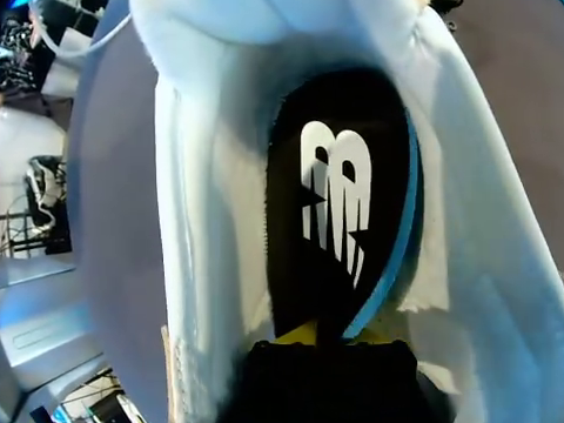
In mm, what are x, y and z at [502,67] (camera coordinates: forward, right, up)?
(87, 127, 95)

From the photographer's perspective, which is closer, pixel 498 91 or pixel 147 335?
pixel 498 91

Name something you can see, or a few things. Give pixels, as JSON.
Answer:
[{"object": "smooth black insole", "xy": [334, 208]}]

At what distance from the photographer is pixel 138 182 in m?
0.183

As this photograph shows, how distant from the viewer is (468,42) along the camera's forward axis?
94mm

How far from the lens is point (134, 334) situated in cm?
20.0

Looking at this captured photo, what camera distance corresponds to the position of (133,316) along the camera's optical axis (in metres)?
0.197

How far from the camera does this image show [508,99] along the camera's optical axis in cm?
8.8

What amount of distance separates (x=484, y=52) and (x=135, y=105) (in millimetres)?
279

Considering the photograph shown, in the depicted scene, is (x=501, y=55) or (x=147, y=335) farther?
(x=147, y=335)

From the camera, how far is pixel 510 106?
88mm

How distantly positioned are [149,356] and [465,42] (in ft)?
1.200

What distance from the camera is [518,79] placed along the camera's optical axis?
83 mm

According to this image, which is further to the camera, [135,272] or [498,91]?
[135,272]

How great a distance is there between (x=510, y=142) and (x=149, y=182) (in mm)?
246

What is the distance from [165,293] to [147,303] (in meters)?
0.032

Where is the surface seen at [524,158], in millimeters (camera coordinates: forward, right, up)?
(86, 132, 34)

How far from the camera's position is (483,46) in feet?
0.296
